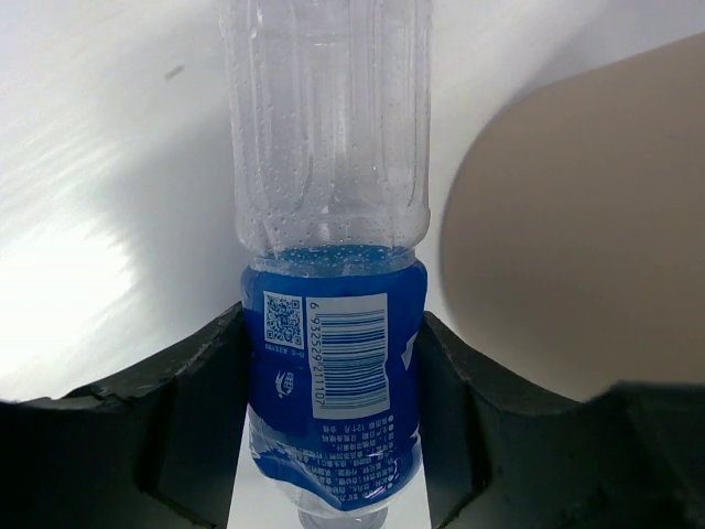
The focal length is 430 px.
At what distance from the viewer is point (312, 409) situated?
115mm

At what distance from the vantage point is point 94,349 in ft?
0.513

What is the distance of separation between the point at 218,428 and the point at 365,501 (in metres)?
0.045

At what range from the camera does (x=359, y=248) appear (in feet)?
0.394

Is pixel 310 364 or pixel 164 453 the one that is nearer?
pixel 164 453

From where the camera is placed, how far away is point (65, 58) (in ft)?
0.448

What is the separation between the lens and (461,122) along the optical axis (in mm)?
189

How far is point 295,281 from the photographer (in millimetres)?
114

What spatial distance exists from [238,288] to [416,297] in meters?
0.079

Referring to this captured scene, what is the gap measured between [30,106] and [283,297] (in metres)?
0.105

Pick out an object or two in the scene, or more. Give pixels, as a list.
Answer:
- clear blue-labelled plastic bottle (328,165)

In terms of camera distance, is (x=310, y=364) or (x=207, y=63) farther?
(x=207, y=63)

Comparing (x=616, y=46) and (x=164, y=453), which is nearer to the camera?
(x=164, y=453)

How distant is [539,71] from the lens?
198 mm

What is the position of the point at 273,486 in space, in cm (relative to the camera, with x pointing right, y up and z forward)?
(-3.6, -9.8, 19.4)

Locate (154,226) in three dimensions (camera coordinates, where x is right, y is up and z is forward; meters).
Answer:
(-0.071, 0.015, 0.155)

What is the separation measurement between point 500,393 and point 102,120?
5.80 inches

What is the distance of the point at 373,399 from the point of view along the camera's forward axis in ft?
0.380
